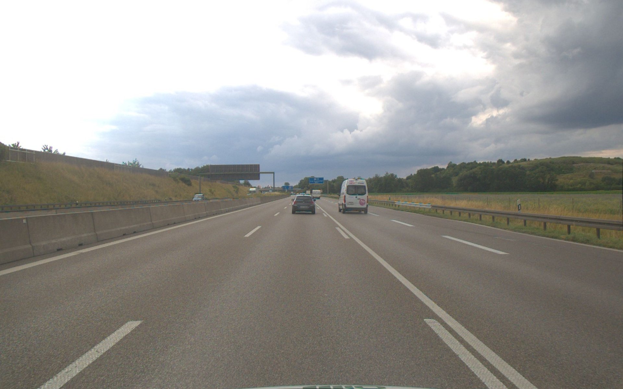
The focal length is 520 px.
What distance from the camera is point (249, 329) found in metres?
6.10

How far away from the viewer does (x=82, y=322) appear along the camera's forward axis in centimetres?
641

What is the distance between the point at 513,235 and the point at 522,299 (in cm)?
1397

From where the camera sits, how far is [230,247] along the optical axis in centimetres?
1527

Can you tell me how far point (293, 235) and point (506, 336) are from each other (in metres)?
14.5

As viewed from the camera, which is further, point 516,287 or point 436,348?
point 516,287

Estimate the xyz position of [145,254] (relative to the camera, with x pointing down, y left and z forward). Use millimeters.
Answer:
(1551, 4397, 13480)

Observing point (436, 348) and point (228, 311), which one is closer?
point (436, 348)

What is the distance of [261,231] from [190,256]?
354 inches

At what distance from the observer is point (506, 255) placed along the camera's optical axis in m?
14.2

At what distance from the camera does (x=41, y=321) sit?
6.49 meters

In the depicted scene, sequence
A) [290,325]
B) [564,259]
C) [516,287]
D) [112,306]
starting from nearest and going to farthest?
1. [290,325]
2. [112,306]
3. [516,287]
4. [564,259]

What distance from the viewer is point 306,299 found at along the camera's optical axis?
7830mm

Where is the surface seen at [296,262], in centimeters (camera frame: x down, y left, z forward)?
(157, 46, 1215)

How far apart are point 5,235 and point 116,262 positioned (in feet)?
7.63

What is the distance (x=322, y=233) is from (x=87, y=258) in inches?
407

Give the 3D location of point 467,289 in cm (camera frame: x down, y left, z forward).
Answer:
(159, -257, 889)

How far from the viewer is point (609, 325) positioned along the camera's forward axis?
6438 millimetres

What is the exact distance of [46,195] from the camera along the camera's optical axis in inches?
2581

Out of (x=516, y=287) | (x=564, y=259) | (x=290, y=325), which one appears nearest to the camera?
(x=290, y=325)

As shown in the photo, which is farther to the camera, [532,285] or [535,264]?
[535,264]

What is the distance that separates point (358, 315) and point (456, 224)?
22134mm

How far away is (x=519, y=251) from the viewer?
1513 cm
